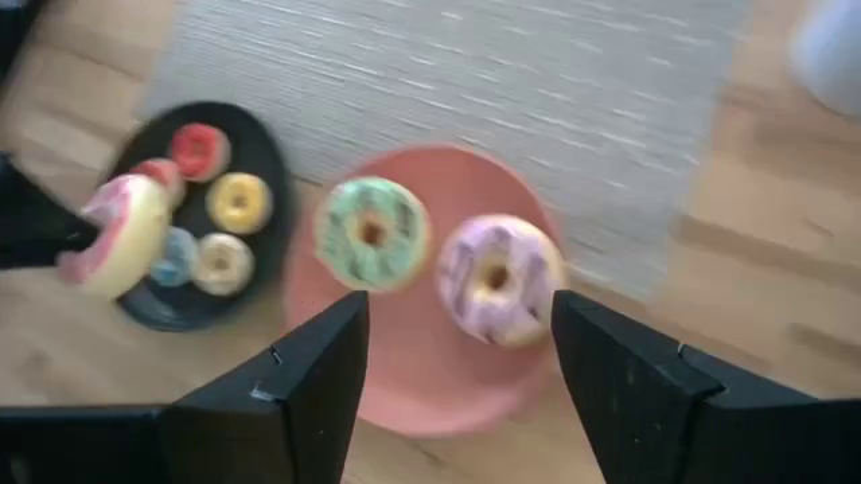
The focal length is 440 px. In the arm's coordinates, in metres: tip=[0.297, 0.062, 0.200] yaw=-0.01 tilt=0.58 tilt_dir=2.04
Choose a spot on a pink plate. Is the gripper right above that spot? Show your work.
Pink plate: at (405, 363)
Spot straight below the gripper: (524, 311)
Offset right in the image ≈ -0.089 m
Offset up in the image ≈ -0.038 m
Image right, in the arm's axes = (cos(yaw), sin(yaw)) = (cos(-0.01), sin(-0.01)) = (1.000, -0.010)
Image up, in the arm's axes = (-sin(yaw), cos(yaw)) = (0.010, 1.000)
Move = offset right × image right + offset up × image up = -0.089 × (1.000, -0.010) + (-0.038) × (0.010, 1.000) = (-0.089, -0.037) m
Goal = tip + move = (0.297, 0.062) + (-0.089, -0.037) = (0.208, 0.025) m
Length of the move = √((-0.089)² + (-0.037)²) = 0.096 m
Lined up (within 0.02 m)? 0.096 ≥ 0.02, so no
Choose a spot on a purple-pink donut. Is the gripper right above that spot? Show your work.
Purple-pink donut: at (497, 277)
Spot straight below the gripper: (524, 311)
Offset right in the image ≈ -0.018 m
Offset up in the image ≈ 0.022 m
Image right, in the arm's axes = (cos(yaw), sin(yaw)) = (cos(-0.01), sin(-0.01)) = (1.000, -0.010)
Image up, in the arm's axes = (-sin(yaw), cos(yaw)) = (0.010, 1.000)
Move = offset right × image right + offset up × image up = -0.018 × (1.000, -0.010) + 0.022 × (0.010, 1.000) = (-0.018, 0.022) m
Goal = tip + move = (0.297, 0.062) + (-0.018, 0.022) = (0.279, 0.084) m
Length of the move = √((-0.018)² + 0.022²) = 0.028 m
Lined up (within 0.02 m)? 0.028 ≥ 0.02, so no
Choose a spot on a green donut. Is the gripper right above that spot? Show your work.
Green donut: at (373, 233)
Spot straight below the gripper: (524, 311)
Offset right in the image ≈ -0.106 m
Offset up in the image ≈ 0.055 m
Image right, in the arm's axes = (cos(yaw), sin(yaw)) = (cos(-0.01), sin(-0.01)) = (1.000, -0.010)
Image up, in the arm's axes = (-sin(yaw), cos(yaw)) = (0.010, 1.000)
Move = offset right × image right + offset up × image up = -0.106 × (1.000, -0.010) + 0.055 × (0.010, 1.000) = (-0.105, 0.056) m
Goal = tip + move = (0.297, 0.062) + (-0.105, 0.056) = (0.192, 0.118) m
Length of the move = √((-0.105)² + 0.056²) = 0.119 m
Lined up (within 0.02 m)? 0.119 ≥ 0.02, so no
